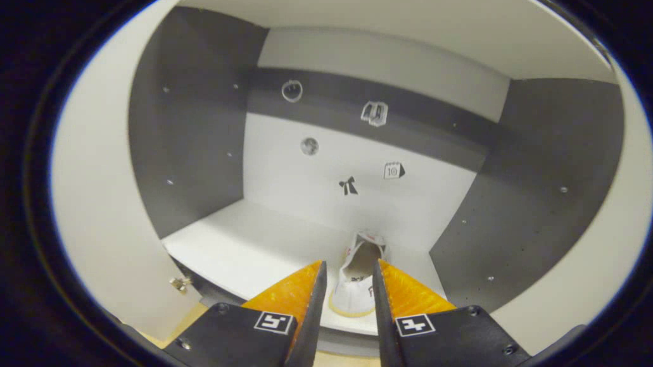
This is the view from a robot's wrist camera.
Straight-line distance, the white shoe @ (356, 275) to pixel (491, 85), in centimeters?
About 42.9 centimeters.
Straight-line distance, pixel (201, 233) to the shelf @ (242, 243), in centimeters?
About 8.6 centimeters.
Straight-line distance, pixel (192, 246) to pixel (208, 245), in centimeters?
About 3.1 centimeters.
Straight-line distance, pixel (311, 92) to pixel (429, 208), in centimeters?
About 35.7 centimeters.
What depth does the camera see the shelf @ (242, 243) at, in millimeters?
About 342 millimeters.
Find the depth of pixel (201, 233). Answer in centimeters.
About 32.4 centimeters.
